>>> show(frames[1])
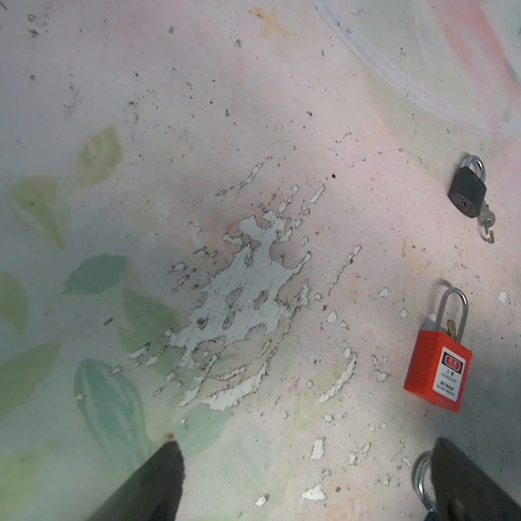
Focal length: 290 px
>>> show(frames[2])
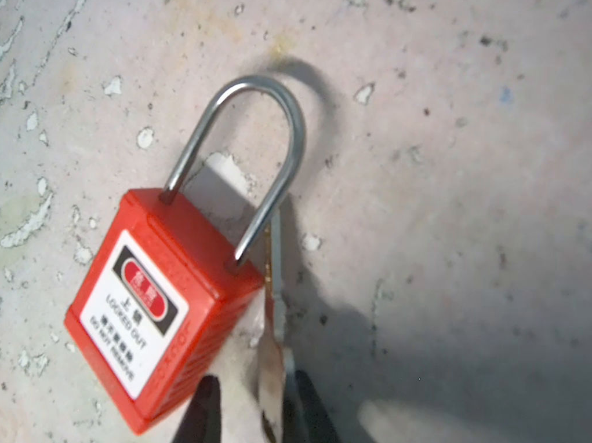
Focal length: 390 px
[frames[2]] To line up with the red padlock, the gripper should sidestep left.
